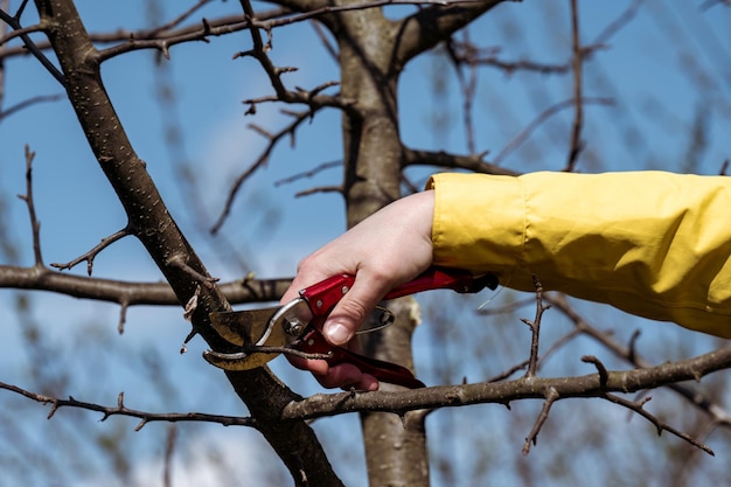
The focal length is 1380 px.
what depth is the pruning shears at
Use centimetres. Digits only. 91.8
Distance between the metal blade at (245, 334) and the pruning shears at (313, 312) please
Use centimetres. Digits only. 5.9
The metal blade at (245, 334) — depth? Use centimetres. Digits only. 87.8
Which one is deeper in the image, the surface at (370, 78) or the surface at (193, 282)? surface at (370, 78)
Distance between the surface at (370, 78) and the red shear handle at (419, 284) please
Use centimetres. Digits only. 41.8
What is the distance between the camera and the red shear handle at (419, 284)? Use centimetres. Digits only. 94.1
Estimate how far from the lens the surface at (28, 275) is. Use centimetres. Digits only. 122.4
